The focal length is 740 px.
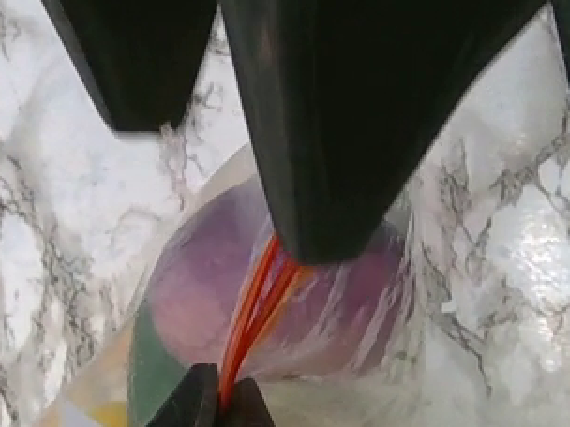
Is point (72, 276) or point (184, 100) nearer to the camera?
point (184, 100)

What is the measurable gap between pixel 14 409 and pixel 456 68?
1.097 ft

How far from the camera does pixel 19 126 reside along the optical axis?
417mm

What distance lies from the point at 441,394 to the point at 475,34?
10.74 inches

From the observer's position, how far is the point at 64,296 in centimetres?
37.5

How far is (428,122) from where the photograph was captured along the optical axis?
0.286 feet

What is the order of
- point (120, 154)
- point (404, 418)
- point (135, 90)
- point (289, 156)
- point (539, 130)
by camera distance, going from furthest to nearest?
point (120, 154)
point (539, 130)
point (404, 418)
point (135, 90)
point (289, 156)

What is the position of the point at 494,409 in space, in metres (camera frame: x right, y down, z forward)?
(0.094, 0.088, 0.325)

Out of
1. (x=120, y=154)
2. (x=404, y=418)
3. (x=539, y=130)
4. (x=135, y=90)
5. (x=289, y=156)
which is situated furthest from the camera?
(x=120, y=154)

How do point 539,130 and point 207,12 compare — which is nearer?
point 207,12

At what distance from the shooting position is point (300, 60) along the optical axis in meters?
0.067

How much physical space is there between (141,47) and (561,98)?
312 mm

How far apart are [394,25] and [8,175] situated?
14.65 inches

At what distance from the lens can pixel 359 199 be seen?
0.279 ft

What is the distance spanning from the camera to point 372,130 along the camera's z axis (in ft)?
0.260

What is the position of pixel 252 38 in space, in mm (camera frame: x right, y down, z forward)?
(-3, -16, 68)

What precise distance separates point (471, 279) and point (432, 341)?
0.115ft

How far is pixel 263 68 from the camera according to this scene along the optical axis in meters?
0.070

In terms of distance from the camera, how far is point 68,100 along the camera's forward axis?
0.418m

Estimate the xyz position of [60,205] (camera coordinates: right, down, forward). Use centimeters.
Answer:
(-12.1, -0.4, 39.5)

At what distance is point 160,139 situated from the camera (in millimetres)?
400

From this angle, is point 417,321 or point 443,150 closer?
point 417,321

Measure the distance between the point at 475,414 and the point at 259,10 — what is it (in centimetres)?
29.5
